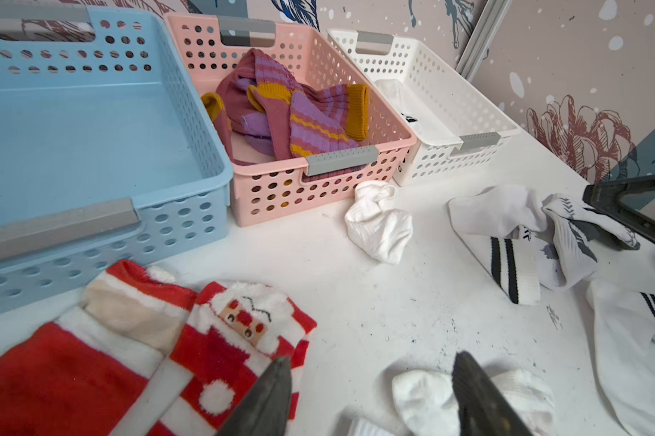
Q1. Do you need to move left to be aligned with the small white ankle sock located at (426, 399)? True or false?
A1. false

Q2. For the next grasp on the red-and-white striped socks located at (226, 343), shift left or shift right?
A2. left

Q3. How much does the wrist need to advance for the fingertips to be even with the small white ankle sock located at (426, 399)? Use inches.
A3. Approx. 2.7 inches.

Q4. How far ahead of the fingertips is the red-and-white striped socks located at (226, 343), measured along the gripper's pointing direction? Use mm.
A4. 75 millimeters in the pointing direction.

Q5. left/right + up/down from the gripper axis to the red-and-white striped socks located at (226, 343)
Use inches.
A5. The gripper should go 3.9 inches to the left and 3.3 inches down.

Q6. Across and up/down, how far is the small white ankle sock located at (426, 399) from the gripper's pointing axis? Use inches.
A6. Aligning the claw with the small white ankle sock located at (426, 399) in the tool frame takes 1.7 inches to the right and 5.2 inches down.

